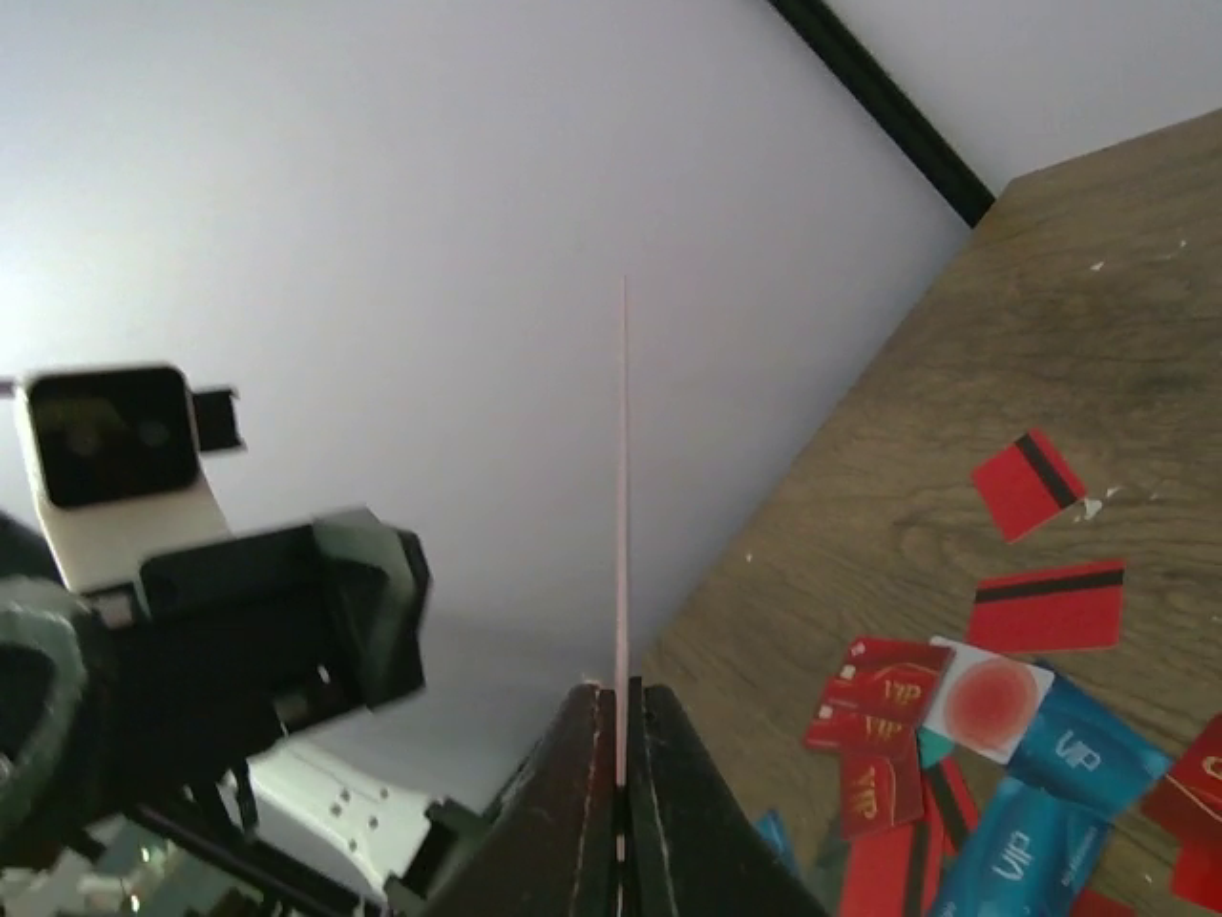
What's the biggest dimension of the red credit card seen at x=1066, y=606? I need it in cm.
around 8.0 centimeters
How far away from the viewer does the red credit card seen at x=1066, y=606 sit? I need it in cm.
Roughly 39.7 centimeters.
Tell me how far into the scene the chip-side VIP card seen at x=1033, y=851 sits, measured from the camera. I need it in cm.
32.8 centimeters from the camera.
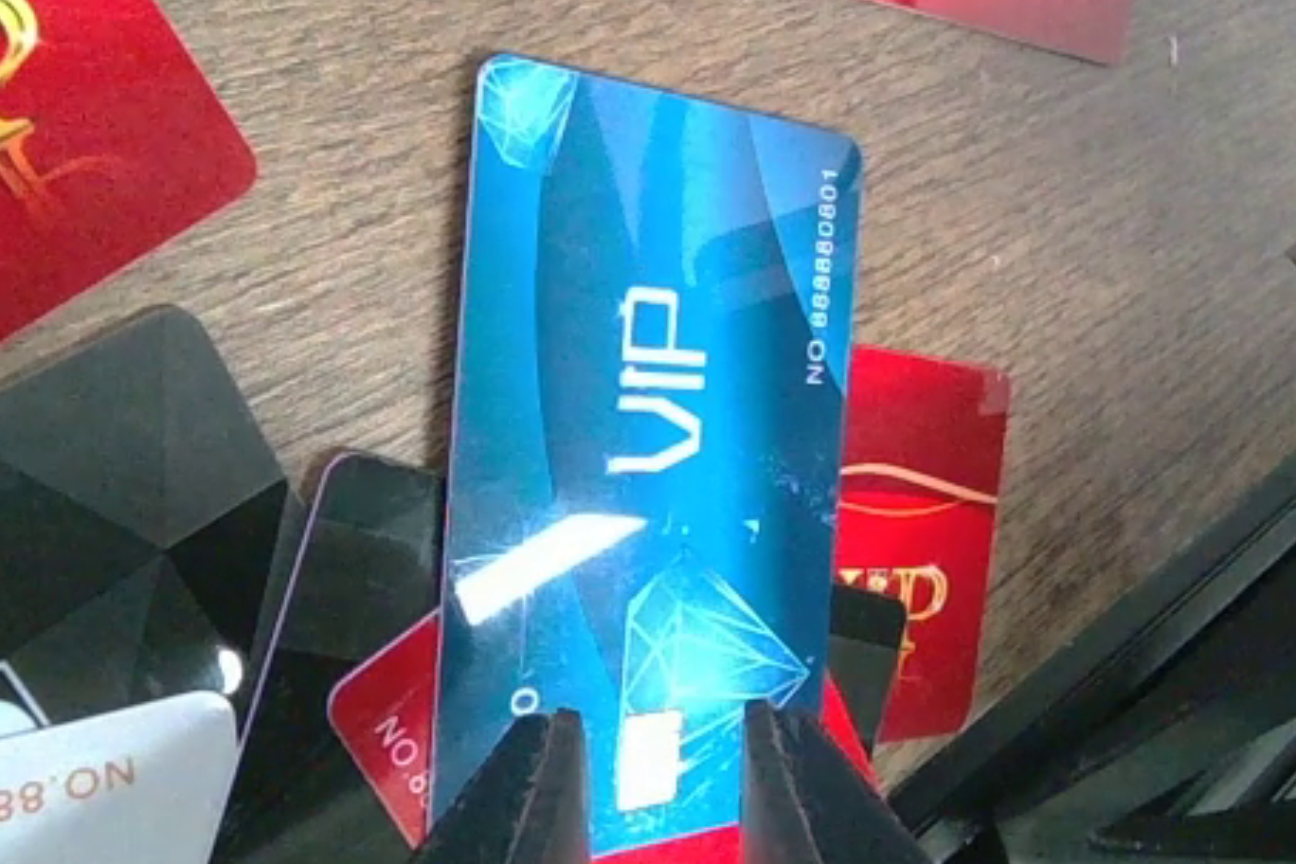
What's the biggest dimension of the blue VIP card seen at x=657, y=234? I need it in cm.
around 8.6 centimeters
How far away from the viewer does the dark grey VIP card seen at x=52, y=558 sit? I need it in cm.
Roughly 9.3 centimeters.
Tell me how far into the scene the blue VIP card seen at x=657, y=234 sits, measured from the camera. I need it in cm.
12.5 centimeters from the camera.
